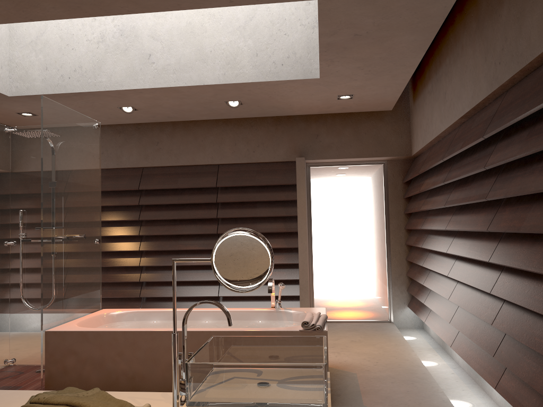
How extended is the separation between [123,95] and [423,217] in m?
3.28

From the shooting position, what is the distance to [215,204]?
5803 mm

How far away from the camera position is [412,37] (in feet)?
10.8

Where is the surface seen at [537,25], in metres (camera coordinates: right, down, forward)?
(1.29, -0.87, 2.28)

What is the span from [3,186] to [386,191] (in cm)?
416

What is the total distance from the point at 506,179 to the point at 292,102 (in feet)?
8.80

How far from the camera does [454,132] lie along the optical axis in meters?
3.98

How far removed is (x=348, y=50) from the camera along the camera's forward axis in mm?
3506

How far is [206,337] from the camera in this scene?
3219mm

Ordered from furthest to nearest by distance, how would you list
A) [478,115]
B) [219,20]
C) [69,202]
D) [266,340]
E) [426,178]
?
[426,178] > [219,20] > [69,202] > [478,115] > [266,340]

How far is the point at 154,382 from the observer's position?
3.24 metres

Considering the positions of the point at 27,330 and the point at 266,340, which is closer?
the point at 266,340

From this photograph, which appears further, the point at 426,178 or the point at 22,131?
the point at 426,178

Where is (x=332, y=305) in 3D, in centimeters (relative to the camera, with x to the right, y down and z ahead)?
(76, 127, 586)

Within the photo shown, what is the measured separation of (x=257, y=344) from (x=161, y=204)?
446 centimetres

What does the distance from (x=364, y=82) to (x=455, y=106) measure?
915 millimetres

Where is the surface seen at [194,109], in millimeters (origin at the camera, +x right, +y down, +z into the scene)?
(-842, -1022, 5133)

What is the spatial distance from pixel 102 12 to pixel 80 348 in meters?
2.25

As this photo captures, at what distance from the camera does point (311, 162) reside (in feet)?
19.3

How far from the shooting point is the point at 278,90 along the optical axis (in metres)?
4.49

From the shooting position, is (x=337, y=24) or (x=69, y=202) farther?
(x=69, y=202)

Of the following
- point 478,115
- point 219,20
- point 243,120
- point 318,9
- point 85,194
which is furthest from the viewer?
point 243,120

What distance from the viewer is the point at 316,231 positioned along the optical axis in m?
5.92
